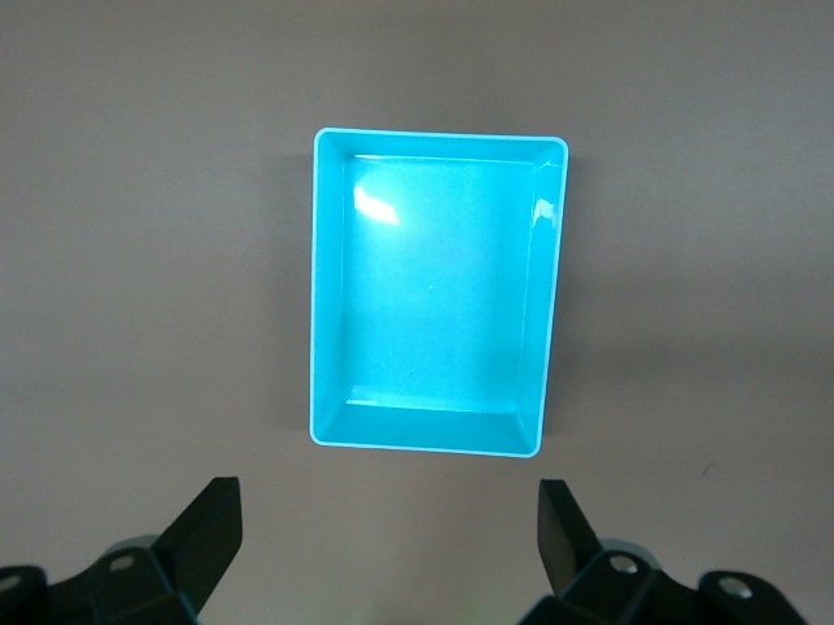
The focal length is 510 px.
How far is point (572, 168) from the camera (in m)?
0.57
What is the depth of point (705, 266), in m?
0.58
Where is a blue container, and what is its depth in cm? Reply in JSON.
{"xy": [438, 227], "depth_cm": 58.6}
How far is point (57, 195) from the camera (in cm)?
59.1
